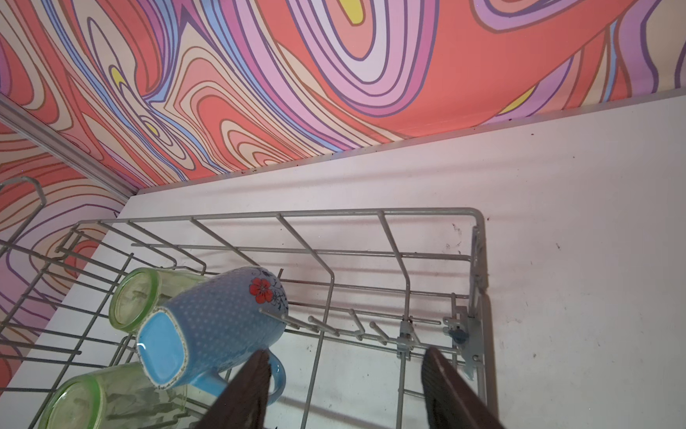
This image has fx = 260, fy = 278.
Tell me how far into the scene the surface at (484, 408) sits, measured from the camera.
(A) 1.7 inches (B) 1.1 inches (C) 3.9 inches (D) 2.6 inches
D
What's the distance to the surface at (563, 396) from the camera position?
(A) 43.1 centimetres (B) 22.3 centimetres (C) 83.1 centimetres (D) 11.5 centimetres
B
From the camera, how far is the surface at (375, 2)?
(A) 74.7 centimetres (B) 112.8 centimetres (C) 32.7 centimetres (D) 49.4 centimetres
C
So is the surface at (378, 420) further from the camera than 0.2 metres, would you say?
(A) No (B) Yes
B
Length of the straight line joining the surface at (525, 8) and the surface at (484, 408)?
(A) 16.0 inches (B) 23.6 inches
A
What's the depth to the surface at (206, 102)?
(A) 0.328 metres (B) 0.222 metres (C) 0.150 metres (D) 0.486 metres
D
